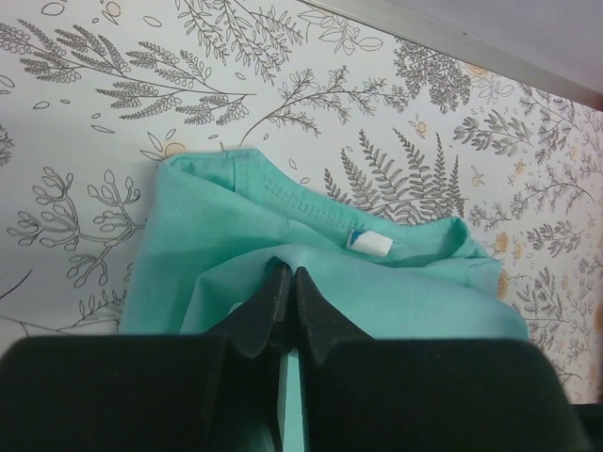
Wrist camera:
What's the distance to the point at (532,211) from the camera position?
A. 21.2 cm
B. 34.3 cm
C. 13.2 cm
B.
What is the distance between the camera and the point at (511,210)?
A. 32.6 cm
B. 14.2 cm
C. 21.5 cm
A.
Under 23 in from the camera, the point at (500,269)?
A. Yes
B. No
A.
